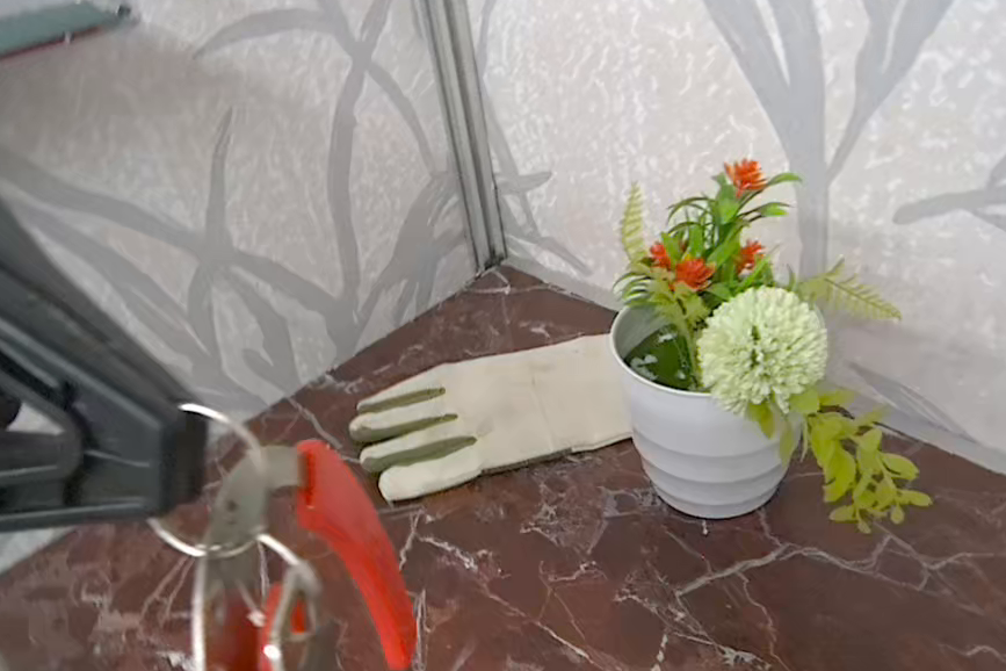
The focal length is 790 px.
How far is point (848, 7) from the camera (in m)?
0.499
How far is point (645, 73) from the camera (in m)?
0.644
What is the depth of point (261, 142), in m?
0.721
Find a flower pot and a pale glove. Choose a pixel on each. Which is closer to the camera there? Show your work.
Flower pot: pixel (715, 461), depth ≈ 49.1 cm
Pale glove: pixel (476, 418), depth ≈ 64.7 cm
Depths: 49.1 < 64.7
Closer to the camera: flower pot
